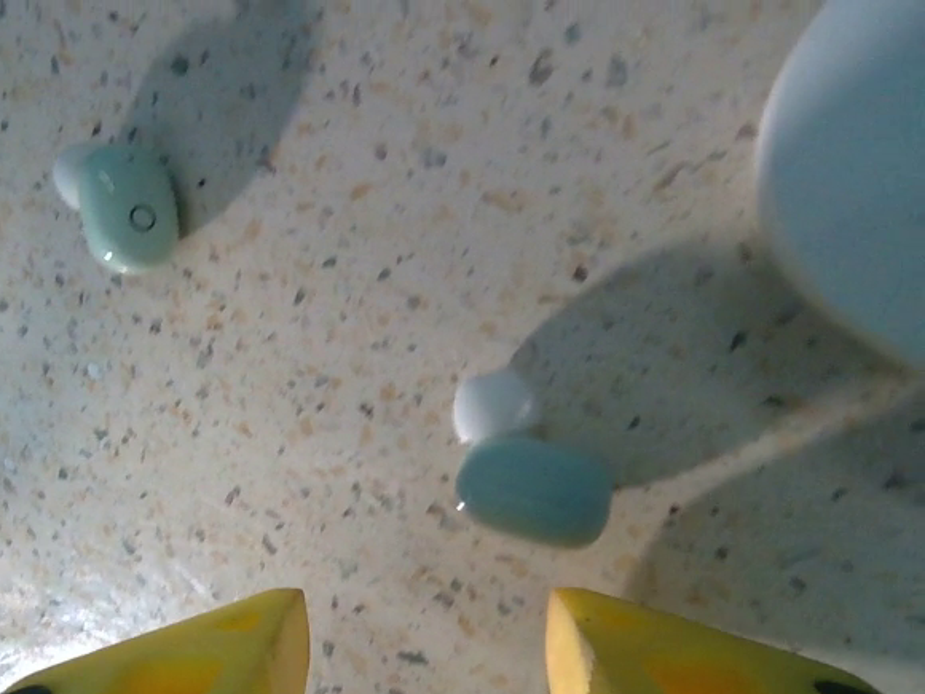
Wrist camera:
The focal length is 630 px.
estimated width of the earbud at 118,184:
1.6 cm
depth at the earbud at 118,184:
10.2 cm
